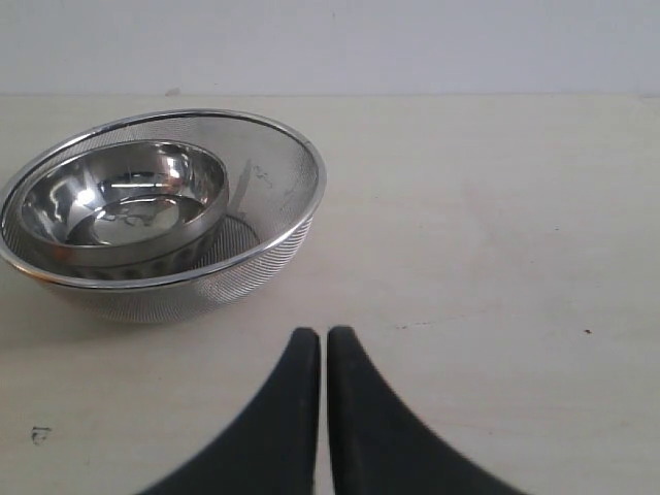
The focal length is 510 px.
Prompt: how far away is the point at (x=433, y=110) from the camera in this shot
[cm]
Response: 62.1

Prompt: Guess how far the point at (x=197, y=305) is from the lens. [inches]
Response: 11.8

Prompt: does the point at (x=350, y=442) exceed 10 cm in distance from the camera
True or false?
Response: false

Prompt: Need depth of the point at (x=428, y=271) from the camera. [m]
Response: 0.389

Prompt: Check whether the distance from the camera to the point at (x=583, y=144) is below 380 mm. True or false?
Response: false

